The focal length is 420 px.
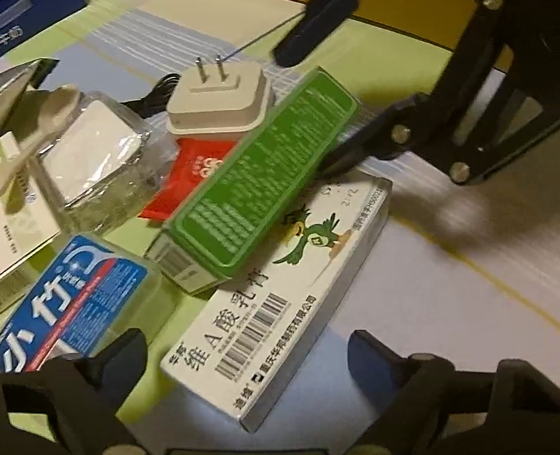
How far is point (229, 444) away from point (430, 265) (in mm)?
123

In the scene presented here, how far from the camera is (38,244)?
190 millimetres

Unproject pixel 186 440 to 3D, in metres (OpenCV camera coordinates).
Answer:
(-0.037, 0.087, 0.152)

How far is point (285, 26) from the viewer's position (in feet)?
1.132

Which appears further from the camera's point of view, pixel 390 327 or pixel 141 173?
pixel 141 173

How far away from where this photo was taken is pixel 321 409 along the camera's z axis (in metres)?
0.158

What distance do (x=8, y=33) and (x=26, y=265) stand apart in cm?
35.5

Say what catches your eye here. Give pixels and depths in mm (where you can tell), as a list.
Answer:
- green box [262, 180]: 164 mm
- white medicine box [279, 298]: 160 mm
- blue floss case [72, 303]: 158 mm
- red sachet [195, 174]
- white plug adapter [220, 99]: 242 mm

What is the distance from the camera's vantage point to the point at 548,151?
0.235 m

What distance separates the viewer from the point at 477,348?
0.167 m

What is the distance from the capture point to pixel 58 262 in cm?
17.3

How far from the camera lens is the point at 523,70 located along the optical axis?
11.9 cm

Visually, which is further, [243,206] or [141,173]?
[141,173]

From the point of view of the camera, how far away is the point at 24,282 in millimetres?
194

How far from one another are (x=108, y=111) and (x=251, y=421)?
0.189 metres

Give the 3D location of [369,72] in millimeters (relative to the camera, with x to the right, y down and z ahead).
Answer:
(68, -115, 294)

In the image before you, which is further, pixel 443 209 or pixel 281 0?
pixel 281 0
